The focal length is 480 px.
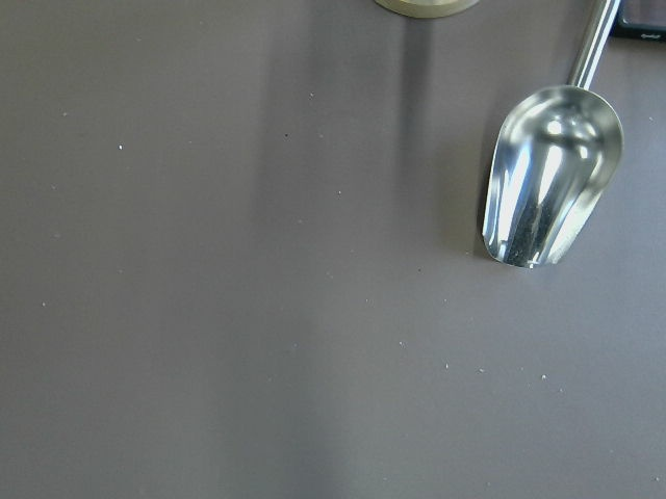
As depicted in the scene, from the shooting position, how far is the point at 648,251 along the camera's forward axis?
406mm

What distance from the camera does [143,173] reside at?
0.427 metres

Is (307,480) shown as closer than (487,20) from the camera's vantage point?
Yes

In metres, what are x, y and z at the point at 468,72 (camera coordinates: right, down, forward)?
(0.119, -0.156, 0.427)

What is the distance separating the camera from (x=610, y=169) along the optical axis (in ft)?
1.246

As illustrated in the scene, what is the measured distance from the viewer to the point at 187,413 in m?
0.405

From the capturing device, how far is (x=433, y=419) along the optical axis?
1.306 feet

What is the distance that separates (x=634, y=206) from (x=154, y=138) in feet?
1.384

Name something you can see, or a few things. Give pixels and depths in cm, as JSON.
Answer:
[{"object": "metal scoop", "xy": [552, 186], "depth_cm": 39.0}]

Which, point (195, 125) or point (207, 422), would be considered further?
point (195, 125)

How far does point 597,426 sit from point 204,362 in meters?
0.330

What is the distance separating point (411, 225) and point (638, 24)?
0.265 m

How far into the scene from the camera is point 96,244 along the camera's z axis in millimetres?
422

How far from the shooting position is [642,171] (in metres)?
0.413

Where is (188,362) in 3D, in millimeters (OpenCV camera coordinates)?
(-124, 97, 409)

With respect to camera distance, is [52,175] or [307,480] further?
[52,175]

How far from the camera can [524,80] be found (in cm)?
42.4

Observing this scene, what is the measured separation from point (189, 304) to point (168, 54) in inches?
8.95
